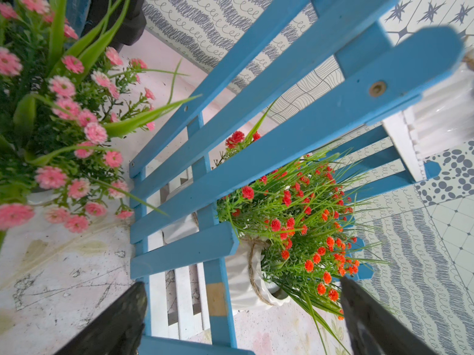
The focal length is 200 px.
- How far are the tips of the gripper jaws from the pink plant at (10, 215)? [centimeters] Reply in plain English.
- Looks like 9.4 centimetres.
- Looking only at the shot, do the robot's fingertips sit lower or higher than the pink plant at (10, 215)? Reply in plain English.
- The robot's fingertips are lower in the shot.
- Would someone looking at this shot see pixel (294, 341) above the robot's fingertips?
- No.
